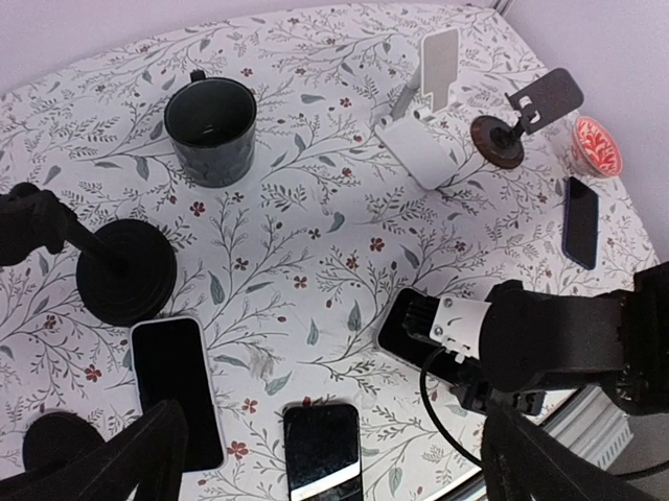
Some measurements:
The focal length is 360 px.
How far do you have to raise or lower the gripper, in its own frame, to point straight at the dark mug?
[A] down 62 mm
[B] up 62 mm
[B] up 62 mm
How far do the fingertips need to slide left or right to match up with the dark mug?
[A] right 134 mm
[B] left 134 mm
[B] left 134 mm
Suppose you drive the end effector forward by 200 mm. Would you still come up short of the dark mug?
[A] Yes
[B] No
[A] Yes
